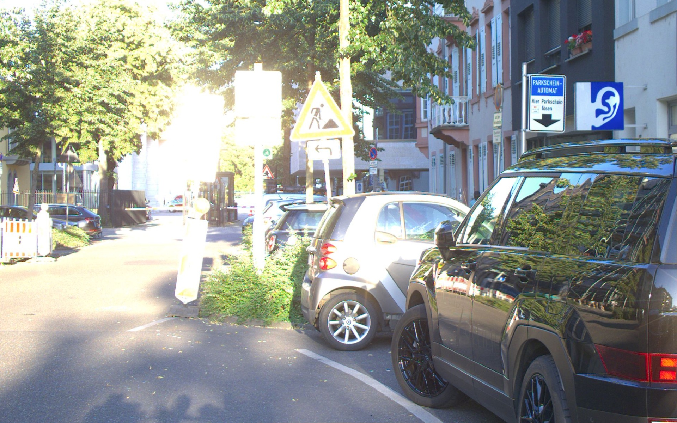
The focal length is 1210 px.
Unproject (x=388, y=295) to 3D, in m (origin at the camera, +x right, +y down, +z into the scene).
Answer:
(0.51, 0.85, 11.71)

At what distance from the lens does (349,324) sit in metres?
11.7

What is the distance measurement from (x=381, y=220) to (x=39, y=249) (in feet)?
70.3

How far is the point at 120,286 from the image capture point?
70.3ft

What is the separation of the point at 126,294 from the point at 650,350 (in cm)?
1558

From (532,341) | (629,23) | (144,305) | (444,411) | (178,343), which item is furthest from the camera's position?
(629,23)

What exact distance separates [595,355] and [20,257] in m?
26.4

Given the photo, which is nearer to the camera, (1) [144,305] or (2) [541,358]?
(2) [541,358]

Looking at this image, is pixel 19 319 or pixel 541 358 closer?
pixel 541 358

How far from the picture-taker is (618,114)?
2013 centimetres

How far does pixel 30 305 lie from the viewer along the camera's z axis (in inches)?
681

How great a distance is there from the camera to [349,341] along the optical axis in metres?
11.7

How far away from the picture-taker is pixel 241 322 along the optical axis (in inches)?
583

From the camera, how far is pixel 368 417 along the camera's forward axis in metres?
8.12

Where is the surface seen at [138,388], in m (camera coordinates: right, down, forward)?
(-1.53, 1.40, 9.40)

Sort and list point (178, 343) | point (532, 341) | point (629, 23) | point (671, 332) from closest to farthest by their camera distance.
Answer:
point (671, 332)
point (532, 341)
point (178, 343)
point (629, 23)

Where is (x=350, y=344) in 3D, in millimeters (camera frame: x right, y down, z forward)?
(135, 1312, 11606)

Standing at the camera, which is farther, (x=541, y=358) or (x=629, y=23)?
(x=629, y=23)

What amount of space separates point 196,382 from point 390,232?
2.91 meters

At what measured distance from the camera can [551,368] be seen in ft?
18.6

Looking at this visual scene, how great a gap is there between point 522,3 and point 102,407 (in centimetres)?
2364

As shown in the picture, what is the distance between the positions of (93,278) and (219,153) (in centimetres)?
842

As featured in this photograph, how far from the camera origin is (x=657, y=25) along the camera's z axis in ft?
66.3
